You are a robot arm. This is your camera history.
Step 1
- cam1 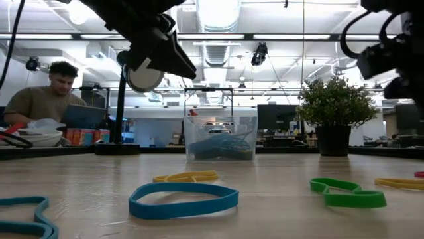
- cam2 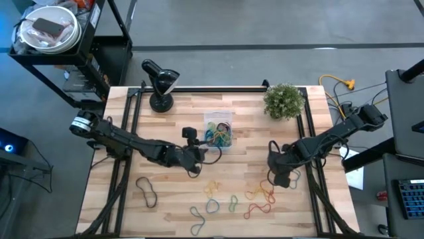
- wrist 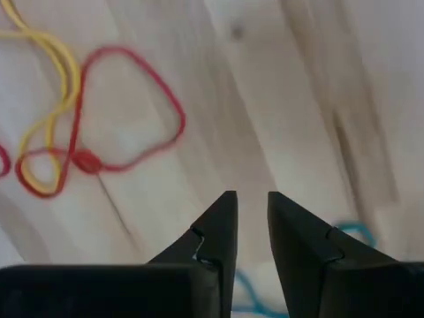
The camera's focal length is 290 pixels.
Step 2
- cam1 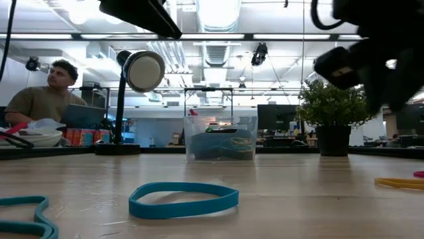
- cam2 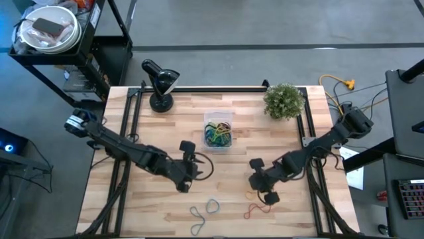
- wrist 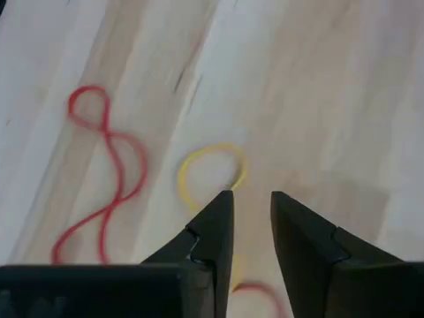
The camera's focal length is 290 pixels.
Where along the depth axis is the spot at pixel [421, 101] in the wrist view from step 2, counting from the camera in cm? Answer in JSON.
{"result_cm": 16.4}
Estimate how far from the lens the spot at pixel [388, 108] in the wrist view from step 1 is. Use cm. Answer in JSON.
{"result_cm": 12.9}
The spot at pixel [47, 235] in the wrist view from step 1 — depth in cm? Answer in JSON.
{"result_cm": 19.2}
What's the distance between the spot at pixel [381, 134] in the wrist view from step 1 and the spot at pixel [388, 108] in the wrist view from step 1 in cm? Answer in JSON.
{"result_cm": 1.2}
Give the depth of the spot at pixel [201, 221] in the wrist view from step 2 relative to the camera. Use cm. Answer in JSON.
{"result_cm": 7.8}
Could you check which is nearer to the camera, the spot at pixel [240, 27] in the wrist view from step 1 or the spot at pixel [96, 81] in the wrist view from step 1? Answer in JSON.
{"result": "spot at pixel [240, 27] in the wrist view from step 1"}
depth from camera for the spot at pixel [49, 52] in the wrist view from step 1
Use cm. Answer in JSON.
{"result_cm": 15.3}
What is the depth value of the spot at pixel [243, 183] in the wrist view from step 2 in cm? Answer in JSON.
{"result_cm": 17.1}
